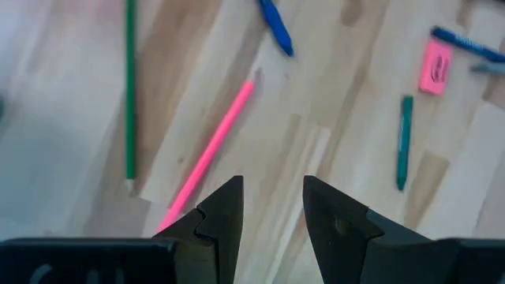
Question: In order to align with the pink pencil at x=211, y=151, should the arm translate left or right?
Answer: left

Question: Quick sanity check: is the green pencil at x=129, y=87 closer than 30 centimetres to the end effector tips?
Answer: Yep.

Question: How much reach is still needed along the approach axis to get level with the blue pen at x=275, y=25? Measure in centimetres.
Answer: 14.1

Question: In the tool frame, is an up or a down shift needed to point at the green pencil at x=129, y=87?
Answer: up

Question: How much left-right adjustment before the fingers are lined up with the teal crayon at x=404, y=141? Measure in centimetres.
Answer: 13.1 to the right

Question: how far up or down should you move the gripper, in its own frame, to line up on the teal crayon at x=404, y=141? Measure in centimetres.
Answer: 2.4 down

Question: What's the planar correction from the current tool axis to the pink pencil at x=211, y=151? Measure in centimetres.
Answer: 4.6 to the left; 2.3 down

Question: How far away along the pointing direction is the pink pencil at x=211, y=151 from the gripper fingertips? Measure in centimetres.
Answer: 10.0

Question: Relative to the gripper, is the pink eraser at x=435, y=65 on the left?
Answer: Nope.

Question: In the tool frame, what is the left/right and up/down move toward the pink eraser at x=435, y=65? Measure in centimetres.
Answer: 16.3 to the right; 4.4 up

